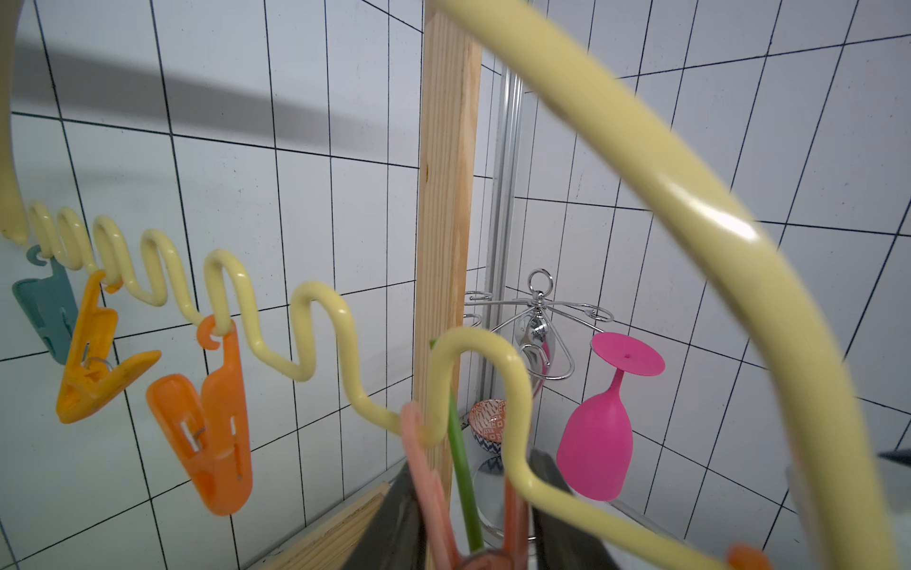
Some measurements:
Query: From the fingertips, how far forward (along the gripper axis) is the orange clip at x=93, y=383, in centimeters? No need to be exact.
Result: 5 centimeters
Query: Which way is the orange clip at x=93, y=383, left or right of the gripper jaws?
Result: Left
